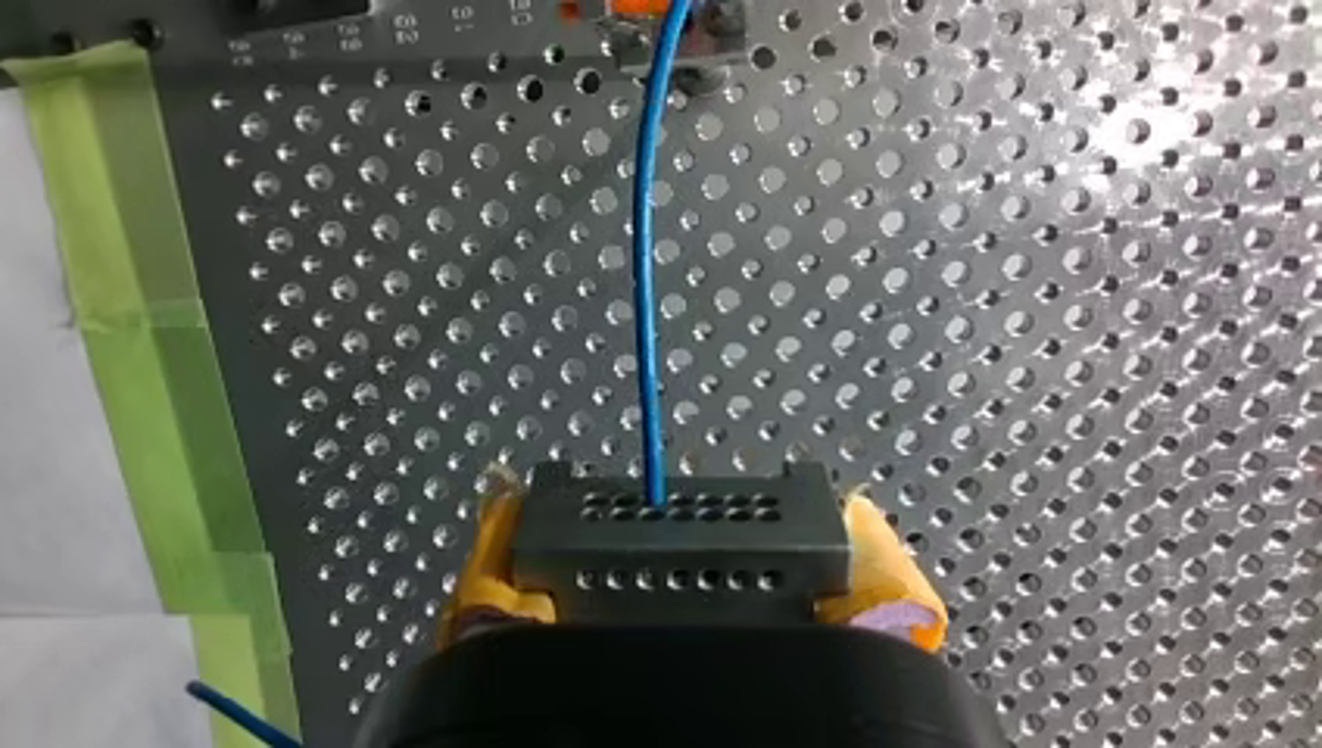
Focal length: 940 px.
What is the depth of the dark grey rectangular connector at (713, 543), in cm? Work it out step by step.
Physical size ≈ 4.0 cm
Edge pixels: (516, 543), (846, 543)
Apparent size = 846 - 516 = 330 px
Distance = focal length * physical size / apparent size = 940 * 4.0 / 330 = 11.4 cm
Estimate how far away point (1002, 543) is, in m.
0.35
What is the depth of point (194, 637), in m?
0.39
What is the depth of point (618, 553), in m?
0.11
